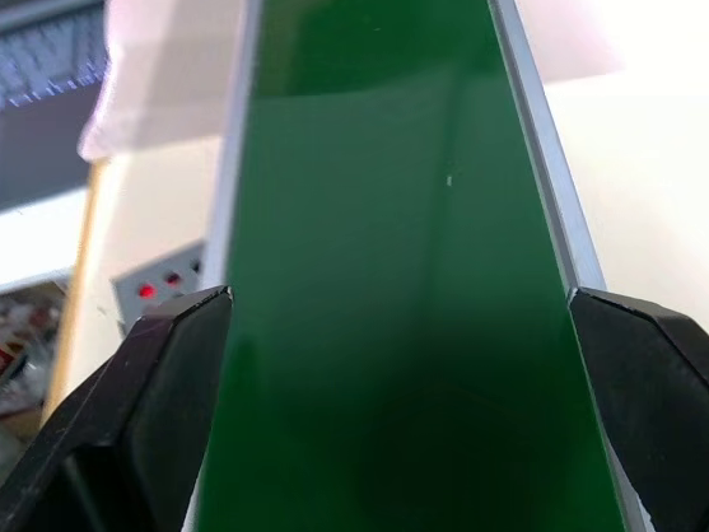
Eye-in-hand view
the surface at [45, 91] vs the surface at [535, 204] depth delta	24.2 centimeters.
the surface at [441, 279] vs the surface at [74, 504] depth delta	6.8 centimeters.
the surface at [121, 60] vs the surface at [171, 415] depth delta	21.1 centimeters.
estimated depth of the surface at [177, 508]	7.3 centimeters.
3D dist the surface at [535, 204] to the surface at [177, 508]	11.6 centimeters.
